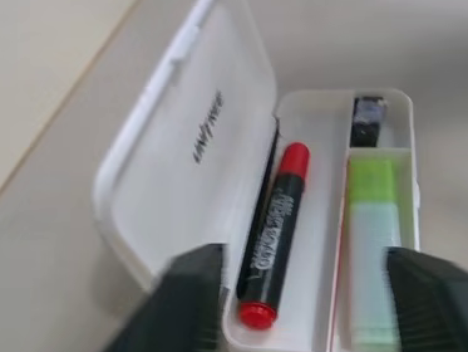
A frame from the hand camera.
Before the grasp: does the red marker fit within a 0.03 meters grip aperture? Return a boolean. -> True
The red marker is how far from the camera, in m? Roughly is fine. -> Maybe 0.23 meters.
